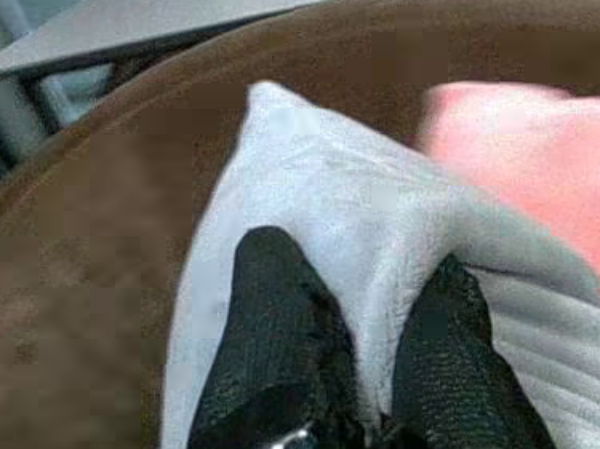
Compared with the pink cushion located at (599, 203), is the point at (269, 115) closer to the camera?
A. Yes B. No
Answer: A
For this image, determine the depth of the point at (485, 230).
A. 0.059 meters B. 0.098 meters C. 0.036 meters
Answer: B
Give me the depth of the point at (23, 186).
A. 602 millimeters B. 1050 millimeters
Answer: A
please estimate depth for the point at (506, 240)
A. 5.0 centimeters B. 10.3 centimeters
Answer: B
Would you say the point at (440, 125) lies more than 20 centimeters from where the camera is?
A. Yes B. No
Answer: A
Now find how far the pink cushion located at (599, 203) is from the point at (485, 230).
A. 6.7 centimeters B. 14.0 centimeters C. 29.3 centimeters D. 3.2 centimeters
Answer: C
